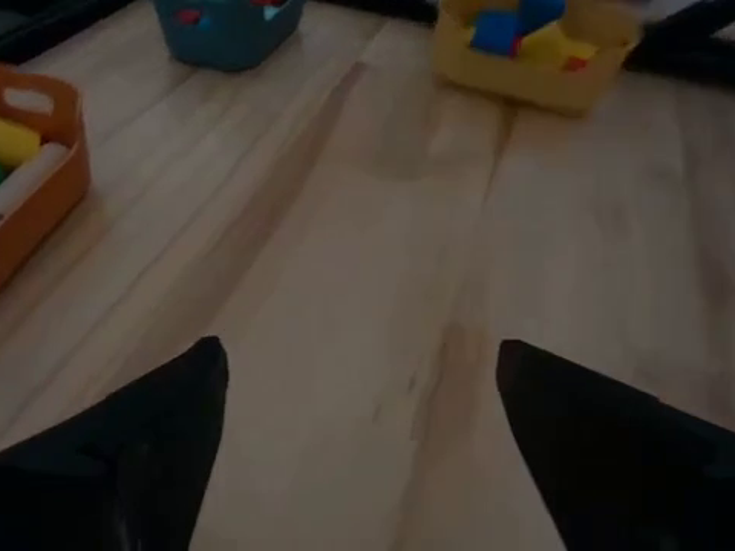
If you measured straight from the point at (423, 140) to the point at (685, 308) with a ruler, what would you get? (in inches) 7.9 inches
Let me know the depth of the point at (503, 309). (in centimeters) 27.2 centimeters
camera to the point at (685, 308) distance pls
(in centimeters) 29.0 centimeters
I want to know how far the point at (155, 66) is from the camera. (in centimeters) 40.4 centimeters
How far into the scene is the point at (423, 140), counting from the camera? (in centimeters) 37.5 centimeters
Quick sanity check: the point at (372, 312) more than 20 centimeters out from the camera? yes
